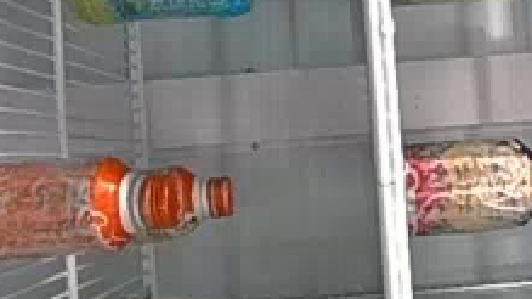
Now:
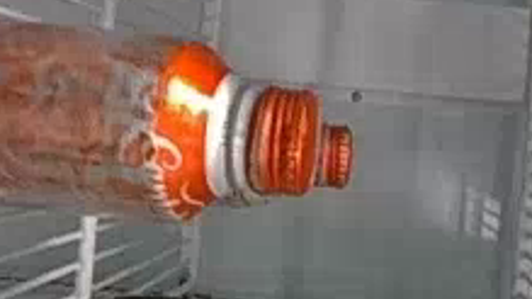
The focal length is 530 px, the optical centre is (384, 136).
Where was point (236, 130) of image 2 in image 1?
[133, 200]
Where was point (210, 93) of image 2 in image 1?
[117, 185]
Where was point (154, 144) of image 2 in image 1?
[92, 215]
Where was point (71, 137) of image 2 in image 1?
[53, 218]
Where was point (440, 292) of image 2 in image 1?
[338, 276]
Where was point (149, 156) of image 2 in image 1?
[91, 221]
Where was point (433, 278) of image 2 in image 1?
[331, 266]
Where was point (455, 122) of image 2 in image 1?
[328, 153]
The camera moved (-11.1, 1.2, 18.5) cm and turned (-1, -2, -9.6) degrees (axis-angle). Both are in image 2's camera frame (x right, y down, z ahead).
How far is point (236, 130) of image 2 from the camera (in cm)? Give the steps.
In image 1: (133, 200)
Lens distortion: small
With the camera's turn undone = (133, 200) rotated by (1, 2, 9.6) degrees = (149, 149)
Parallax in x = 149 - 236 = -87 px
Pixels from centre = 149 - 384 = -235 px
Depth = (focal length * move right - pixels from centre * move ahead) / parallax = (530 * (-11.1) - (-235) * 18.5) / (-87) = (-5883 - (-4347.5)) / (-87) = -1535.5 / (-87) = 17.6 cm
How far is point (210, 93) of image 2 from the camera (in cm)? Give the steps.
In image 1: (117, 185)
Lens distortion: small
With the camera's turn undone = (117, 185) rotated by (1, 2, 9.6) degrees = (136, 132)
Parallax in x = 136 - 210 = -74 px
Pixels from centre = 136 - 384 = -248 px
Depth = (focal length * move right - pixels from centre * move ahead) / parallax = (530 * (-11.1) - (-248) * 18.5) / (-74) = (-5883 - (-4588)) / (-74) = -1295 / (-74) = 17.5 cm
